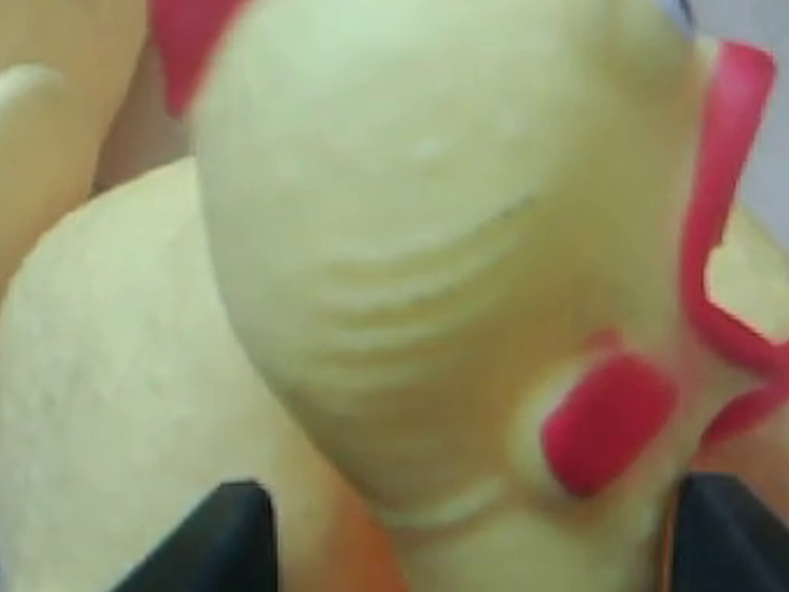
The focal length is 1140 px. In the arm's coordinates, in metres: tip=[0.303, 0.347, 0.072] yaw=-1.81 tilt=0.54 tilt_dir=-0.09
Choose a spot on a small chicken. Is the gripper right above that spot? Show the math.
Small chicken: pixel (433, 211)
Spot straight below the gripper: (471, 559)
Offset right in the image ≈ -0.001 m
Offset up in the image ≈ 0.031 m
Image right, in the arm's axes = (cos(yaw), sin(yaw)) = (cos(-1.81), sin(-1.81)) = (-0.237, -0.972)
Image up, in the arm's axes = (-sin(yaw), cos(yaw)) = (0.972, -0.237)
Move = offset right × image right + offset up × image up = -0.001 × (-0.237, -0.972) + 0.031 × (0.972, -0.237) = (0.030, -0.006) m
Goal = tip + move = (0.303, 0.347) + (0.030, -0.006) = (0.333, 0.341) m
Distance to move = √(0.030² + (-0.006)²) = 0.031 m
Lined up (within 0.02 m)? 0.031 ≥ 0.02, so no
